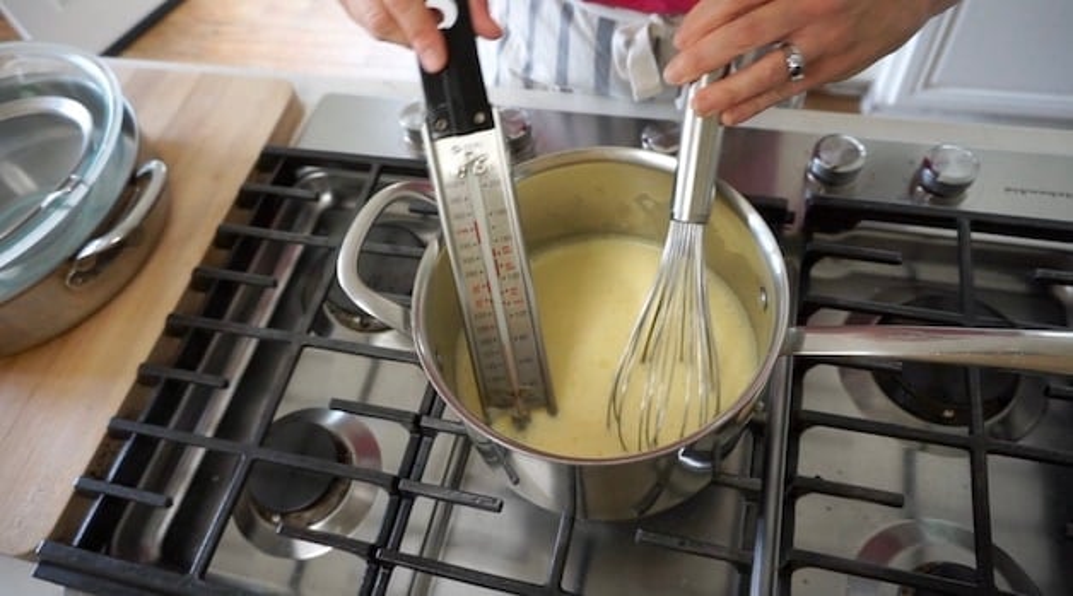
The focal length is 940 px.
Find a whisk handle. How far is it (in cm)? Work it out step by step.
Position in the image: (697, 159)
Edges: (691, 222), (706, 74)
Span in the image = √((706 − 691)² + (222 − 74)²) = 149 px
Physical span ≈ 7.6 cm
Distance = focal length × physical span ÷ span in the image = 940 × 7.6 ÷ 149 = 47.9 cm
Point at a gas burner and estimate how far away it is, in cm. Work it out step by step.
Position in the image: (944, 383)
Edges: (843, 368), (1044, 412)
Span in the image = √((1044 − 843)² + (412 − 368)²) = 206 px
Physical span ≈ 12.4 cm
Distance = focal length × physical span ÷ span in the image = 940 × 12.4 ÷ 206 = 56.6 cm
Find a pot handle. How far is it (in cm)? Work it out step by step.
Position in the image: (359, 239)
Edges: (366, 311), (392, 185)
Span in the image = √((392 − 366)² + (311 − 185)²) = 129 px
Physical span ≈ 6.8 cm
Distance = focal length × physical span ÷ span in the image = 940 × 6.8 ÷ 129 = 49.6 cm
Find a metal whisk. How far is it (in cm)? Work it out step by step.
Position in the image: (675, 309)
Edges: (655, 446), (713, 74)
Span in the image = √((713 − 655)² + (446 − 74)²) = 376 px
Physical span ≈ 22.9 cm
Distance = focal length × physical span ÷ span in the image = 940 × 22.9 ÷ 376 = 57.2 cm
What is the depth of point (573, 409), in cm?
57.5
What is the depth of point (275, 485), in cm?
56.2
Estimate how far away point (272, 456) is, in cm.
54.7
